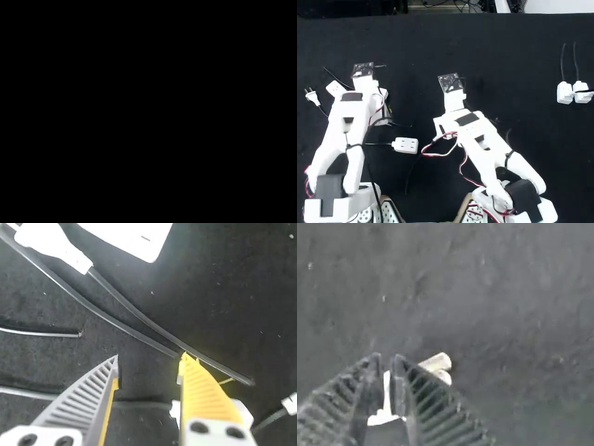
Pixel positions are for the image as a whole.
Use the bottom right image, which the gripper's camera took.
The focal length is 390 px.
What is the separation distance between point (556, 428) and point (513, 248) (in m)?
0.067

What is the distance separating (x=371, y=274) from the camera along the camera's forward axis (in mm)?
138

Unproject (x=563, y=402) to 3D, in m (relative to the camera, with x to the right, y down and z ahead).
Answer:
(0.042, 0.024, 0.145)

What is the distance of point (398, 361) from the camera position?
0.126 m

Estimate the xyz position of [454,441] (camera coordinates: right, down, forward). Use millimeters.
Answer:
(2, 26, 95)

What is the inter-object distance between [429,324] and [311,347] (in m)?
0.045

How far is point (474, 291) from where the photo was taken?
13.9cm

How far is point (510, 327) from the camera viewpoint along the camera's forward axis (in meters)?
0.141

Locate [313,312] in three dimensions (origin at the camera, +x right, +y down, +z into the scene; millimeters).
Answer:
(-49, -8, 140)

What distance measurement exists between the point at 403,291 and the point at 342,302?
0.023 meters

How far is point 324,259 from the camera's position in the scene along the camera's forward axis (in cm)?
13.7

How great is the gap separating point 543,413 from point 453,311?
4.9 cm

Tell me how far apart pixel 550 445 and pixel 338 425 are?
8.5 cm

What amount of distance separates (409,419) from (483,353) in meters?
0.046

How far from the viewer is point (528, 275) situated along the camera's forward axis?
0.138 m

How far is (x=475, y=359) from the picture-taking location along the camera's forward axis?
143 mm

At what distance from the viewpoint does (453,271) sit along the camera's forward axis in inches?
5.43

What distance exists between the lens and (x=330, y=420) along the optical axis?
0.097 metres
